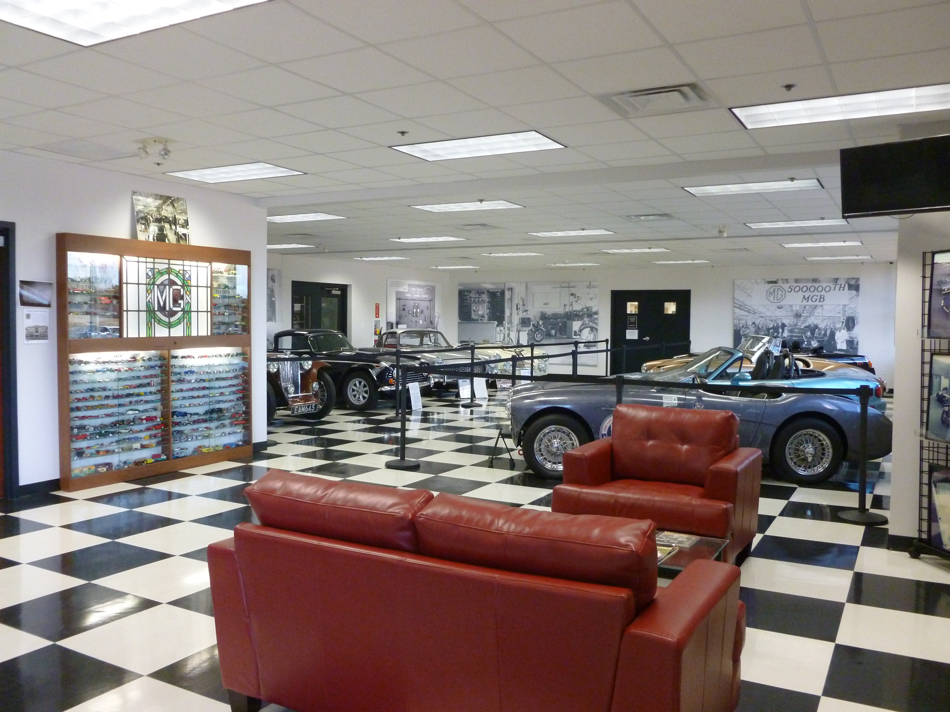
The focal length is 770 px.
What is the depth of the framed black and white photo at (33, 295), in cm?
634.0
